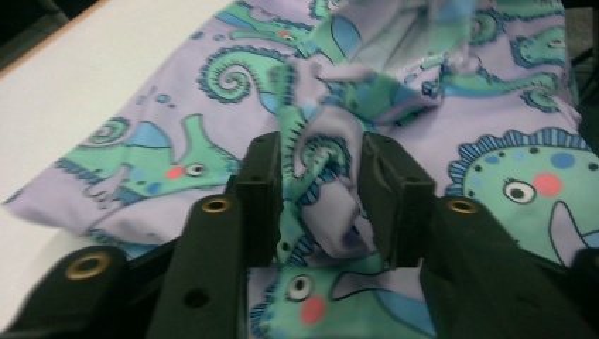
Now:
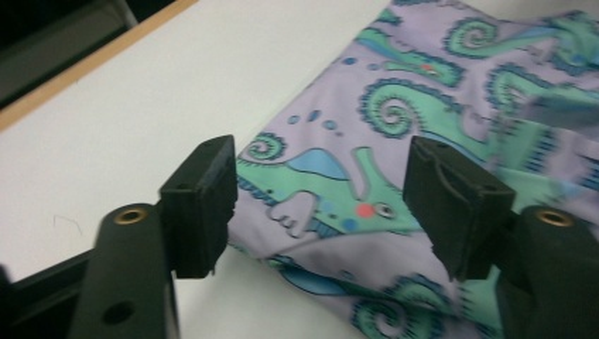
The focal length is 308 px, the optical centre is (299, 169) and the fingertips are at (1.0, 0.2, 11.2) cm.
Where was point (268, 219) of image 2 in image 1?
[83, 196]
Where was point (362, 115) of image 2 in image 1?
[200, 84]
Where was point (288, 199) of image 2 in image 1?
[112, 175]
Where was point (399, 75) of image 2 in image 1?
[244, 42]
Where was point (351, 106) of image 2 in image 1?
[190, 77]
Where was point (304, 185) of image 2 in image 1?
[125, 159]
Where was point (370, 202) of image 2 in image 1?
[184, 164]
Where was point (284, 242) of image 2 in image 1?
[94, 215]
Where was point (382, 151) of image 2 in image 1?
[215, 117]
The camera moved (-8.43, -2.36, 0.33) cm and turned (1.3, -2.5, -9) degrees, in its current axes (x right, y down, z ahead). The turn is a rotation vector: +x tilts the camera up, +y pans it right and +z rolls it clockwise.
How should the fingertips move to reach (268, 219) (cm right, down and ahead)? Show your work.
In image 1: (83, 196)
Lens distortion: small
With the camera's turn undone = (83, 196) rotated by (-1.3, 2.5, 9) degrees = (100, 170)
Parallax in x = 100 − 268 = -168 px
Pixels from centre = 100 − 299 = -199 px
Depth = (focal length × move right − pixels from centre × move ahead) / parallax = (308 × (-8.43) − (-199) × 0.33) / (-168) = (-2596.44 − (-65.67)) / (-168) = -2530.77 / (-168) = 15.1 cm
Right of the camera = (x − centre x) × depth / focal length = (268 − 299) × 15.1 / 308 = -1.5 cm
Down from the camera = (y − centre y) × depth / focal length = (219 − 169) × 15.1 / 308 = 2.5 cm
Offset = (right, down, depth) − fingertips = (-1.5, 2.5, 15.1) − (1.0, 0.2, 11.2) = (-2.5, 2.3, 3.9) cm
Between the fingers? no
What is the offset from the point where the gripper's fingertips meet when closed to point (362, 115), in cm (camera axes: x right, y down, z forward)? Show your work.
In image 1: (200, 84)
Lens distortion: small
With the camera's turn undone = (200, 84) rotated by (-1.3, 2.5, 9) degrees = (229, 79)
Parallax in x = 229 − 362 = -133 px
Pixels from centre = 229 − 299 = -70 px
Depth = (focal length × move right − pixels from centre × move ahead) / parallax = (308 × (-8.43) − (-70) × 0.33) / (-133) = (-2596.44 − (-23.1)) / (-133) = -2573.34 / (-133) = 19.3 cm
Right of the camera = (x − centre x) × depth / focal length = (362 − 299) × 19.3 / 308 = 3.9 cm
Down from the camera = (y − centre y) × depth / focal length = (115 − 169) × 19.3 / 308 = -3.4 cm
Offset = (right, down, depth) − fingertips = (3.9, -3.4, 19.3) − (1.0, 0.2, 11.2) = (2.9, -3.6, 8.1) cm
Between the fingers? no
